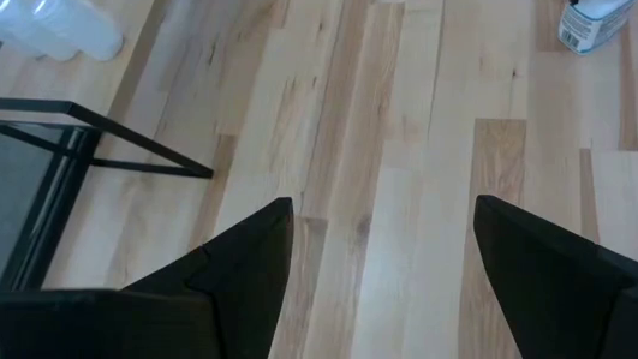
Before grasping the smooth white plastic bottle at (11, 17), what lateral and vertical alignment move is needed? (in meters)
Left 0.294 m / up 0.047 m.
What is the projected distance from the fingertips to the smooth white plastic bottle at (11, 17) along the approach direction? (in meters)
0.244 m.
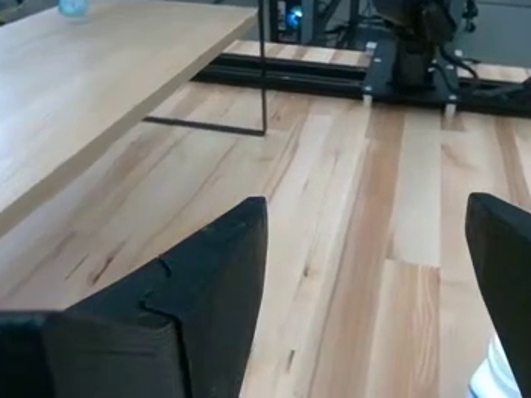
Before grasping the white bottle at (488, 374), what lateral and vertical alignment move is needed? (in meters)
Right 0.070 m / down 0.133 m.
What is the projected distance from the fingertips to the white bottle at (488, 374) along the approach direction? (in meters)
0.083 m.
